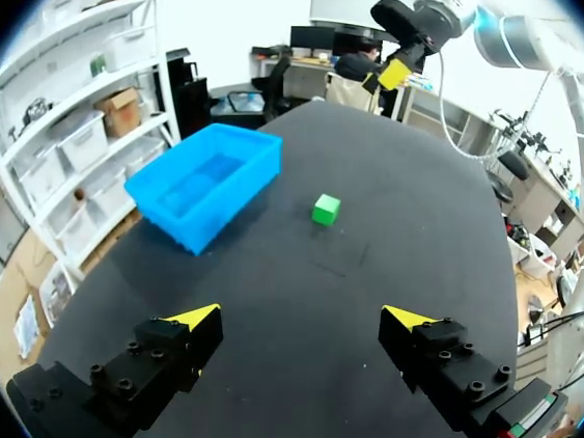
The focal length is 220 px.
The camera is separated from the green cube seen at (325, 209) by 0.30 metres.
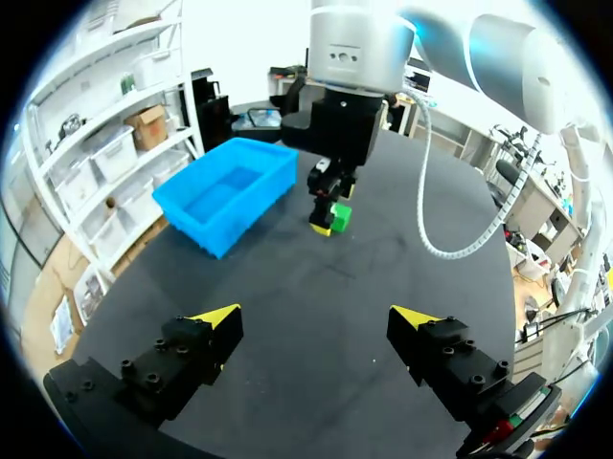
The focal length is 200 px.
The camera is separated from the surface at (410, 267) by 0.29 metres.
